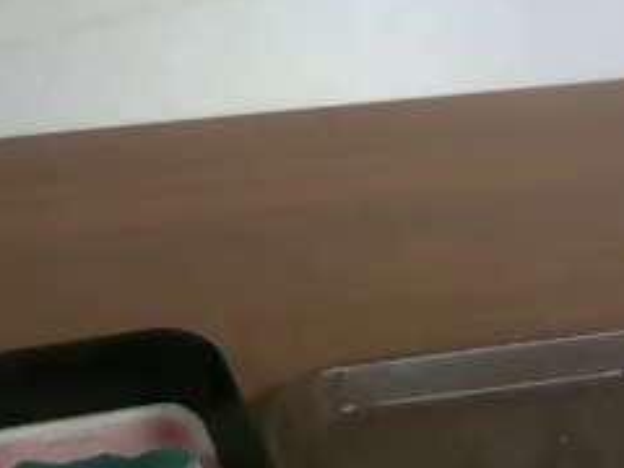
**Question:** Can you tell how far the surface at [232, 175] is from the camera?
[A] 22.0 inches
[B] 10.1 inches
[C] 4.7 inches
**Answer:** [A] 22.0 inches

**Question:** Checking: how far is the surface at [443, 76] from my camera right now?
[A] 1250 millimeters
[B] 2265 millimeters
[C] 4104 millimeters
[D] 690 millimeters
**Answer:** [D] 690 millimeters

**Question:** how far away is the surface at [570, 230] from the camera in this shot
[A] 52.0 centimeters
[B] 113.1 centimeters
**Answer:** [A] 52.0 centimeters

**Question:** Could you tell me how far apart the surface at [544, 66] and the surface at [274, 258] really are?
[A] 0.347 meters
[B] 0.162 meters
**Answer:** [A] 0.347 meters

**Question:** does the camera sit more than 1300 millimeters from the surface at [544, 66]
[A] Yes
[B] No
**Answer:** [B] No

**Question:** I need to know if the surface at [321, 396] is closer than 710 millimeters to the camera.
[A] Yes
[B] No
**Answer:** [A] Yes

